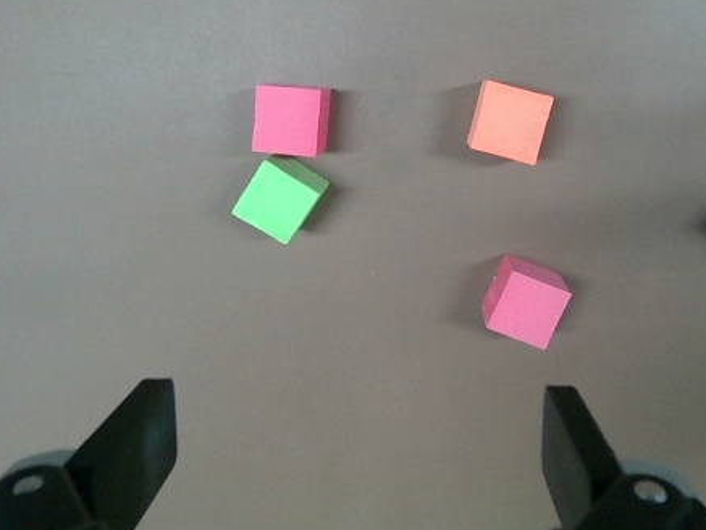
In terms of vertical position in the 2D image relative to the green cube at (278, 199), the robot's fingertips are further down.
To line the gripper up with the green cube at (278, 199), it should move 101mm left and 8mm up.
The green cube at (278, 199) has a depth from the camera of 575mm.
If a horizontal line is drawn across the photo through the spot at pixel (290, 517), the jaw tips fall above it.
